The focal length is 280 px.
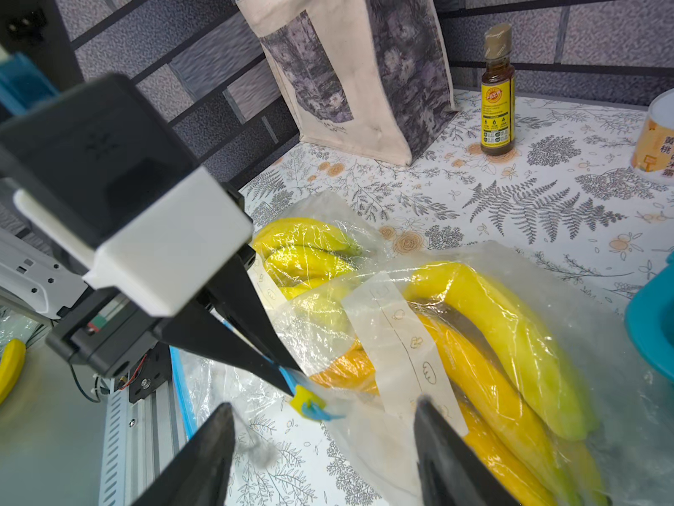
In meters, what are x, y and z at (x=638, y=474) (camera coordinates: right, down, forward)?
(0.208, 0.143, 0.208)

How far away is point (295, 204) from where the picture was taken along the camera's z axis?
1.741ft

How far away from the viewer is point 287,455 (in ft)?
0.96

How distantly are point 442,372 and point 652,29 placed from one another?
499 mm

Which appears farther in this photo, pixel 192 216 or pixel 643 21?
pixel 643 21

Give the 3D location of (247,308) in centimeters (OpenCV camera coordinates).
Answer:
(-4.4, 2.5, 13.5)

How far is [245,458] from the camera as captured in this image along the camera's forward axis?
30.4cm

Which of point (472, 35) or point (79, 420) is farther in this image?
point (472, 35)

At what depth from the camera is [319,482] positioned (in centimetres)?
26.9

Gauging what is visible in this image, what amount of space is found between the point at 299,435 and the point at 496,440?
19.3 cm

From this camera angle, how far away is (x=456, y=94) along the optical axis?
0.59m

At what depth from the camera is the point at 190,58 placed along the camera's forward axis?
23.30 inches

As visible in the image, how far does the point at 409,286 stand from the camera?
0.28 metres

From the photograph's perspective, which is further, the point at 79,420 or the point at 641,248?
the point at 79,420

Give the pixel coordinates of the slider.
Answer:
[305,405]

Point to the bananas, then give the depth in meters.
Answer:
(502, 333), 0.213 meters

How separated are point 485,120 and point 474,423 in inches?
14.68

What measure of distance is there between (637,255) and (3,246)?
69.3 cm

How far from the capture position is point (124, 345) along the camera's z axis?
4.40 inches
